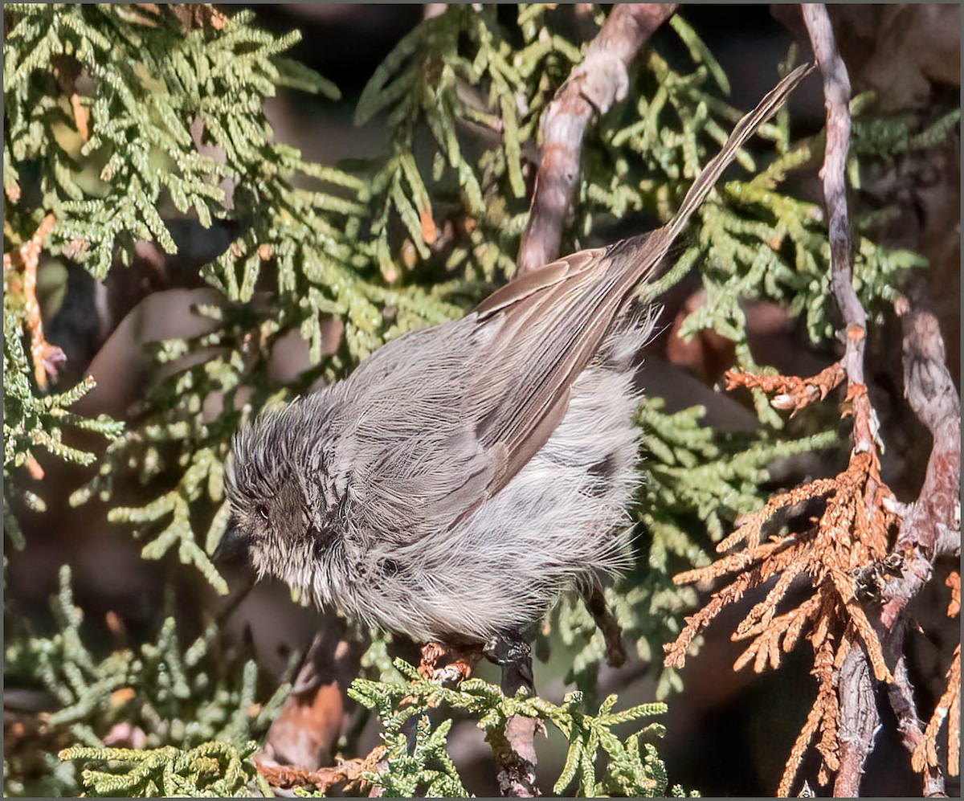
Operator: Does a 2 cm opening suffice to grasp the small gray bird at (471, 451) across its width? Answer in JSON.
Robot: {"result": false}
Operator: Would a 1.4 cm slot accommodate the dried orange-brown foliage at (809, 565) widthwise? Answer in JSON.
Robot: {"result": false}
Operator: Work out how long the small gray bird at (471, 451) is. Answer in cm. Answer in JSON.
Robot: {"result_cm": 10.1}
